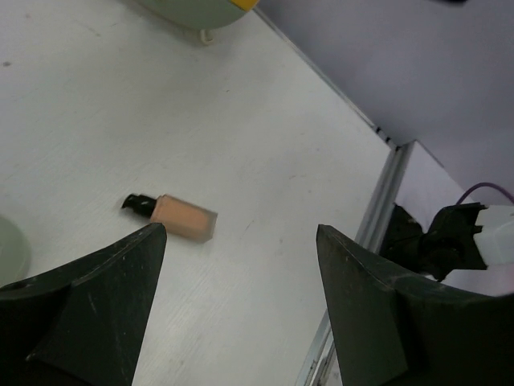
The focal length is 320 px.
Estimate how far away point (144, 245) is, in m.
0.124
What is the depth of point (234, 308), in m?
0.368
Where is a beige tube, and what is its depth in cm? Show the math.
Pixel: (182, 219)
Edge pixels: (125, 197), (213, 230)
Span in the image = sqrt((213 - 125)^2 + (230 - 197)^2) = 94 px
True span: about 10.0 cm
Depth = focal length * true span / span in the image = 320 * 10.0 / 94 = 34.0 cm
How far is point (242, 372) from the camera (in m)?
0.348
